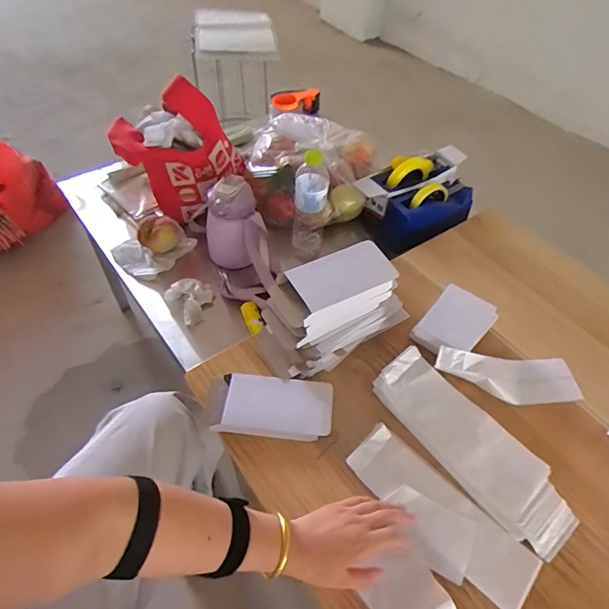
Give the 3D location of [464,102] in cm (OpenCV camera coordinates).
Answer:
(73.7, -93.2, 201.4)

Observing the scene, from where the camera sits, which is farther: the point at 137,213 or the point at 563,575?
the point at 137,213

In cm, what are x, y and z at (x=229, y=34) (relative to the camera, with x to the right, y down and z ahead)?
(-36.6, -131.8, 212.8)

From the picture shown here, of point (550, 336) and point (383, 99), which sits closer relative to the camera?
point (550, 336)

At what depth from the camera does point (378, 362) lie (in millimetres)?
732

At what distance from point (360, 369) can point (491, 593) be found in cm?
33.4

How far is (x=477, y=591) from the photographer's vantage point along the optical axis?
52.0cm

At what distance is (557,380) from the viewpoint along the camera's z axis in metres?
0.705

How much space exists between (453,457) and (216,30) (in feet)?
7.441

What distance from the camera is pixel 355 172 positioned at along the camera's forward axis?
3.336ft

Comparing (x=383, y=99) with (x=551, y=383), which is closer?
(x=551, y=383)

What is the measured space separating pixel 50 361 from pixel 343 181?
111.6 cm

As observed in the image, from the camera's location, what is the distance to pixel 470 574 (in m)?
0.531

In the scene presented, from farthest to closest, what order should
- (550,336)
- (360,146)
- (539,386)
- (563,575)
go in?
(360,146), (550,336), (539,386), (563,575)

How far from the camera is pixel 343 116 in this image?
2.000 meters

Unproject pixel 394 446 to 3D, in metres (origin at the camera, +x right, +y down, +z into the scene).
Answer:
(0.129, 0.202, 0.624)

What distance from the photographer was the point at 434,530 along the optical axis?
56.0cm

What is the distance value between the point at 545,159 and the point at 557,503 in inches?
54.00

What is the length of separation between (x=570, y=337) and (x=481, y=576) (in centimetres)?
44.7

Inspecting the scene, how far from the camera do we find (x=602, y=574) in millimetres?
541

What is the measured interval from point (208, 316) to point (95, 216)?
1185 mm

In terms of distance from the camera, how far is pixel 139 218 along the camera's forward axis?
3.493 ft

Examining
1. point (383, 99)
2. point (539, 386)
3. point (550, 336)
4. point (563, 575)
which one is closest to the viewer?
point (563, 575)
